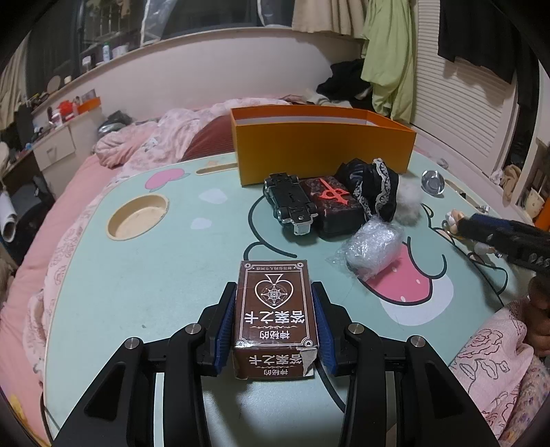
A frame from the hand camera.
Calculate the distance from the pink bed at (155,138) to the mint-green cartoon bench at (138,275). Answer in cm. A rough figure will do.
65

Need depth of the pink bed at (155,138) from the camera. Answer in cm. A rough figure will do.
59

Judging from the image, how far is the brown card box at (275,309) from the orange box at (320,144)? Answer in cm. A rough figure will do.
17

